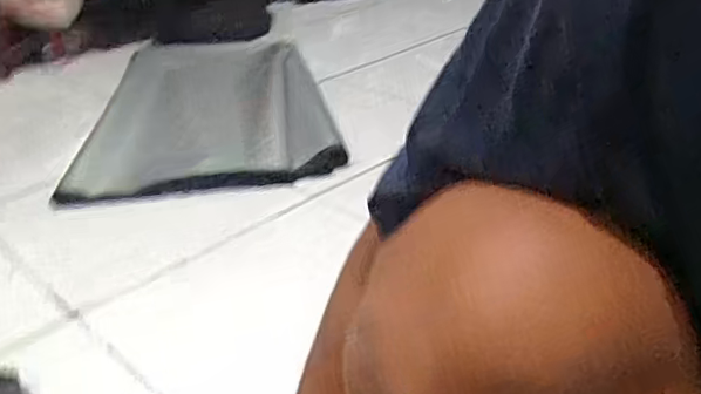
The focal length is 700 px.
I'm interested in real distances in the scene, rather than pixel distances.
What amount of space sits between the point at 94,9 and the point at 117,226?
114.7 cm

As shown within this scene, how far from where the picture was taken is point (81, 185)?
1144 mm

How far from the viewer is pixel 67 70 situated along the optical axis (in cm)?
168.6

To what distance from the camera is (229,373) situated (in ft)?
2.745

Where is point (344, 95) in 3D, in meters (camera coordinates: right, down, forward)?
(-0.013, -0.205, 1.419)

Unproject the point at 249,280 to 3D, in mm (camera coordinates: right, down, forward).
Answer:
(-138, 114, 953)

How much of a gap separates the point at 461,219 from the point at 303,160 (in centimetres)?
92.7

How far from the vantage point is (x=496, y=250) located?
24.9 centimetres

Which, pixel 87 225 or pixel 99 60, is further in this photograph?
pixel 99 60

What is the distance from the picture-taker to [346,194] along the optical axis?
1.118 meters

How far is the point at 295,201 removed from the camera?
111.3cm

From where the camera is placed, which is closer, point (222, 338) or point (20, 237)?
point (222, 338)

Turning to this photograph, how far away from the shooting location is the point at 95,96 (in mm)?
1712

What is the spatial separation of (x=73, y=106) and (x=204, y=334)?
1.037m

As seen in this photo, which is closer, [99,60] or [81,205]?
[81,205]

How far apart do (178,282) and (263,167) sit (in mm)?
279

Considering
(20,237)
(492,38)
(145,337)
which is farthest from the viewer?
(20,237)

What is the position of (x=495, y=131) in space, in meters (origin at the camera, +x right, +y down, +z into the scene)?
(0.055, -0.025, 0.268)

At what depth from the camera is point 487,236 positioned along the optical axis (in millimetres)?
249

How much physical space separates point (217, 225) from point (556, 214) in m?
0.864

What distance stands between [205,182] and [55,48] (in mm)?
1080

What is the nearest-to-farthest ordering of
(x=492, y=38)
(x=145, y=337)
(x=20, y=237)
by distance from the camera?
(x=492, y=38), (x=145, y=337), (x=20, y=237)

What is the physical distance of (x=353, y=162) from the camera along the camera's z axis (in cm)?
120.5
